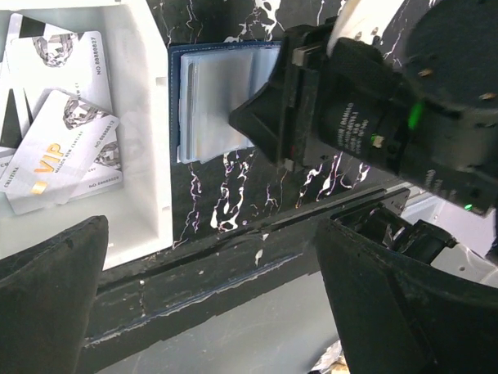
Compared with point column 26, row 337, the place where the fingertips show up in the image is higher.
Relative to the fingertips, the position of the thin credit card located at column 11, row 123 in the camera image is higher.
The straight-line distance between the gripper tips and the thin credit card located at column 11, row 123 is 0.164 metres.
